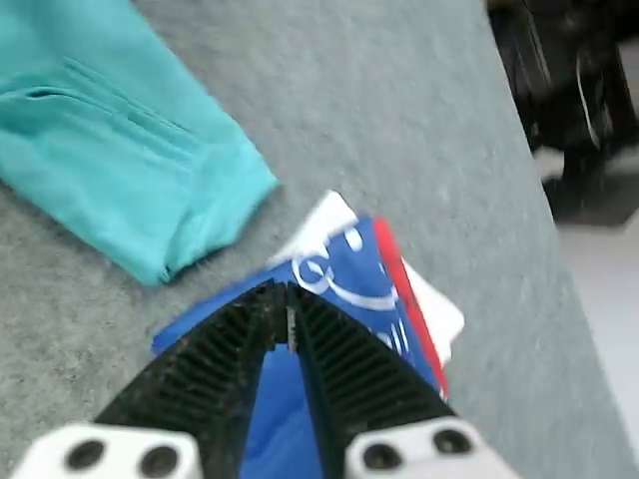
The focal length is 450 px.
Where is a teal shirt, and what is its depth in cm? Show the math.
Position in the image: (118, 145)
Opposite edges: (29, 199), (181, 63)
Apparent size = sqrt((181 - 29)^2 + (199 - 63)^2) = 204 px
Real size ≈ 12.1 cm
Distance from the camera = focal length * real size / apparent size = 450 * 12.1 / 204 = 26.7 cm
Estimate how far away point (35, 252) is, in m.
0.266
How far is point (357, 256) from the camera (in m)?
0.298
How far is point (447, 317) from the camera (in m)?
0.359
